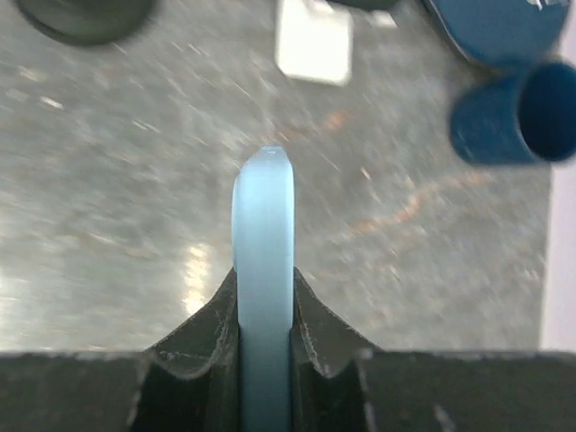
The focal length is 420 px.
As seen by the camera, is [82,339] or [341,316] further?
[341,316]

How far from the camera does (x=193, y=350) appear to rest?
0.077 metres

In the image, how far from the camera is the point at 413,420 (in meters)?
0.031

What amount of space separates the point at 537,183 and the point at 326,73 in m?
0.271

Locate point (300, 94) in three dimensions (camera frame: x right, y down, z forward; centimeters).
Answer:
(1.1, -10.6, 37.1)

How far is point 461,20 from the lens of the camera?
15.89 inches

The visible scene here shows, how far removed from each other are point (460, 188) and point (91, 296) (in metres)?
0.355

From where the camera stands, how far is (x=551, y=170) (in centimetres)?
47.2

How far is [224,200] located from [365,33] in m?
0.204

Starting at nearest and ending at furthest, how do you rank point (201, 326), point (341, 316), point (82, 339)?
point (201, 326)
point (82, 339)
point (341, 316)

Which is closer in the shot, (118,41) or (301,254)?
(118,41)

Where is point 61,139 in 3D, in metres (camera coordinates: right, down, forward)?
(-0.170, -0.058, 0.308)

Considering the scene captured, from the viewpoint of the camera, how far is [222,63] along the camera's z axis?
34.8cm

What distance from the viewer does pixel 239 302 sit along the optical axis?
0.089m

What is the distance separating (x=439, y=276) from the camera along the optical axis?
0.425 meters

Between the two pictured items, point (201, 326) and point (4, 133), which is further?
point (4, 133)

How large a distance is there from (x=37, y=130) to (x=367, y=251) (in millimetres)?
292

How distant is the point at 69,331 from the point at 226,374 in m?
0.293

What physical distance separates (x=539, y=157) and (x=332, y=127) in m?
0.173

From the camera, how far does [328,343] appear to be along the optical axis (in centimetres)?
8.0

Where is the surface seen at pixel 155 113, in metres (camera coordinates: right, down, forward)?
(-0.105, -0.081, 0.331)

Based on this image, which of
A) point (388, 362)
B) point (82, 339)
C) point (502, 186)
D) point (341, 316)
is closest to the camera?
point (388, 362)

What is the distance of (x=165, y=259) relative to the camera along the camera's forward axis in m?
0.336
